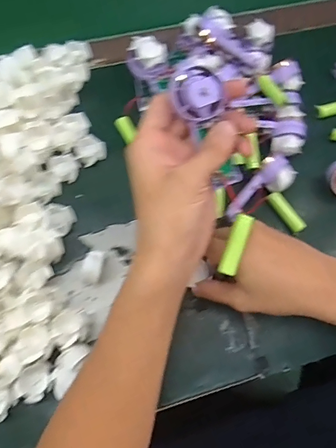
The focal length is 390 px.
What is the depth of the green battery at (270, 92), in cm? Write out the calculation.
Endpoints: (259, 76), (284, 104)
Actual size ≈ 4.4 cm
Size in pixels = sqrt((284 - 259)^2 + (104 - 76)^2) = 38 px
Depth = focal length * actual size / size in pixels = 390 * 4.4 / 38 = 45.2 cm
